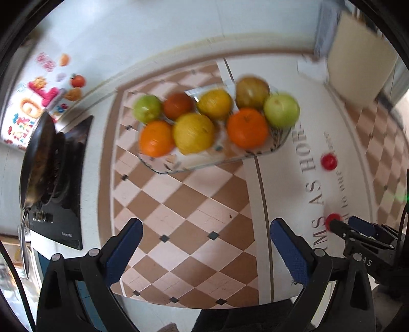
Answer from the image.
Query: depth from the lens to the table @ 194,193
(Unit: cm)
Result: 25.2 cm
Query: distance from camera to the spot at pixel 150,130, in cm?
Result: 23.1 cm
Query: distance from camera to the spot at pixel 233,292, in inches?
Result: 7.7 in
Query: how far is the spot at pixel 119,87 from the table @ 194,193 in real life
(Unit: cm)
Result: 41.1 cm
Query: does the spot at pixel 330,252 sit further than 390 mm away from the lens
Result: no
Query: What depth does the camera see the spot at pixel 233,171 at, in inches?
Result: 9.7 in
